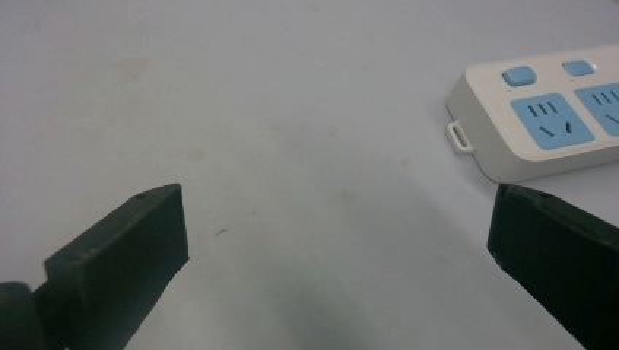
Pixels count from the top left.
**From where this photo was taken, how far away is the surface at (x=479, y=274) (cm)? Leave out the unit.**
16.0

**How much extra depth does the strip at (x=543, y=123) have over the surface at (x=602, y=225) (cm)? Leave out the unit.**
10.5

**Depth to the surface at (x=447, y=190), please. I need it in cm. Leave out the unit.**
18.3

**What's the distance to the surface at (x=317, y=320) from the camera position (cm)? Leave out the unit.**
14.7

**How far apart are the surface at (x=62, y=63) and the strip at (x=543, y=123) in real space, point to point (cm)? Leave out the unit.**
30.4

